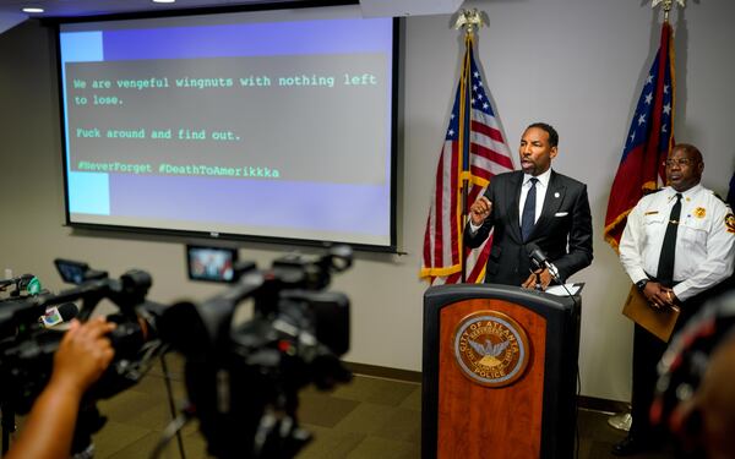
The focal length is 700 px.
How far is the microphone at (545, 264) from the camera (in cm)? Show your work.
Edge pixels: (529, 249), (558, 283)
Real span parallel to the image plane ≈ 16.9 cm
Span in pixels = √((558 - 529)² + (283 - 249)²) = 45 px
Distance = focal length · real span / span in pixels = 700 · 16.9 / 45 = 262.9 cm
